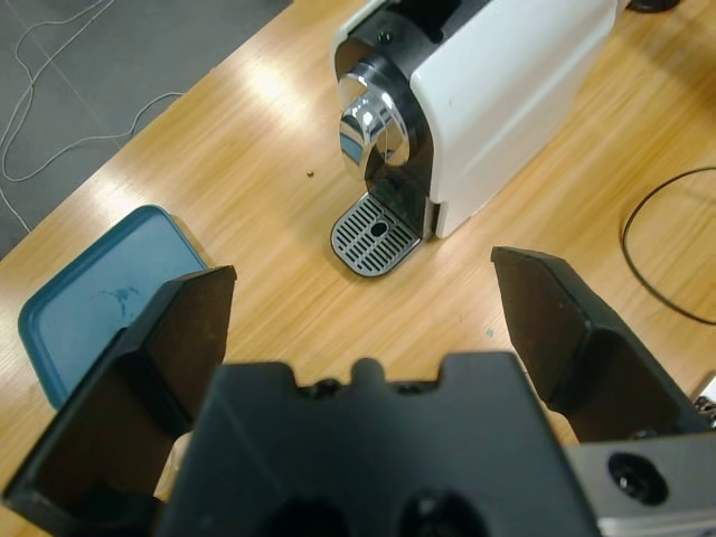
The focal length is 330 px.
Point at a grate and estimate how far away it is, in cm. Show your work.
Pixel: (371, 241)
Edges: (343, 215), (396, 263)
Apparent size = sqrt((396 - 343)^2 + (263 - 215)^2) = 72 px
Actual size: about 8.1 cm
Depth = focal length * actual size / apparent size = 330 * 8.1 / 72 = 37.1 cm
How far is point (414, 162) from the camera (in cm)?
23.7
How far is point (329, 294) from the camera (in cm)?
37.7
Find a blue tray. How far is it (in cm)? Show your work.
Pixel: (71, 319)
Edges: (32, 364), (176, 227)
Apparent size = sqrt((176 - 32)^2 + (364 - 227)^2) = 199 px
Actual size: about 24.1 cm
Depth = focal length * actual size / apparent size = 330 * 24.1 / 199 = 40.0 cm
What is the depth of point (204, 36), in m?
1.585
